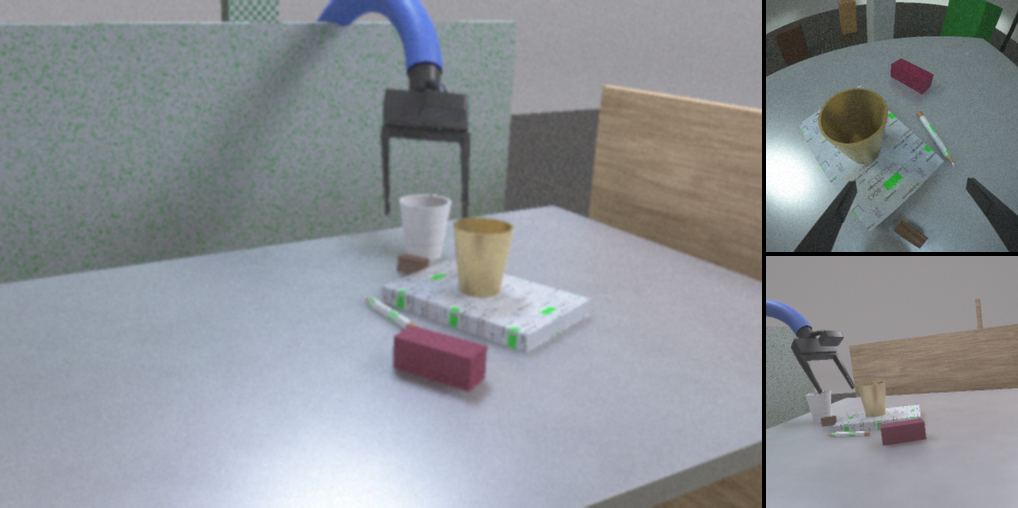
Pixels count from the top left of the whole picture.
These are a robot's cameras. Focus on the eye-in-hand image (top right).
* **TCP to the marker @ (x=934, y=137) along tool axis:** 5.3 in
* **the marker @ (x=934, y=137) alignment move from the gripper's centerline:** 1.9 in right and 0.5 in up
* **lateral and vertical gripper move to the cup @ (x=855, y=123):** 2.9 in left and 1.7 in up
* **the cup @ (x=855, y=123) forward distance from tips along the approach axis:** 3.7 in
